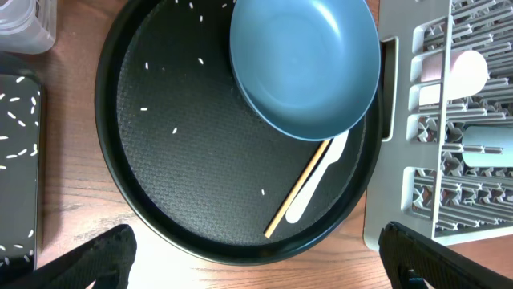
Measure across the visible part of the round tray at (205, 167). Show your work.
Actual size ≈ 33.9 cm
Opposite edges: (100, 58), (347, 215)
Size in pixels = √((347 - 100)² + (215 - 58)²) = 293 px
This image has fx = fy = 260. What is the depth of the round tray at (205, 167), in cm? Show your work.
Depth = focal length · actual size / size in pixels = 260 · 33.9 / 293 = 30.1 cm
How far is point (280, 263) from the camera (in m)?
0.34
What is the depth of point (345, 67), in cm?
35.0
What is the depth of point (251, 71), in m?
0.31
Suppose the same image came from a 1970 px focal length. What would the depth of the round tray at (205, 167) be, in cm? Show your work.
Depth = focal length · actual size / size in pixels = 1970 · 33.9 / 293 = 227.9 cm
